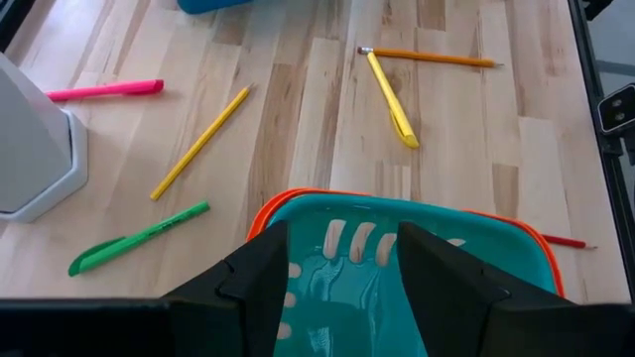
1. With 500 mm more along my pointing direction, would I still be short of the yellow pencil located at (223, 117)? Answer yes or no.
no
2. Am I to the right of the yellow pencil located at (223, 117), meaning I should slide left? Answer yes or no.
yes
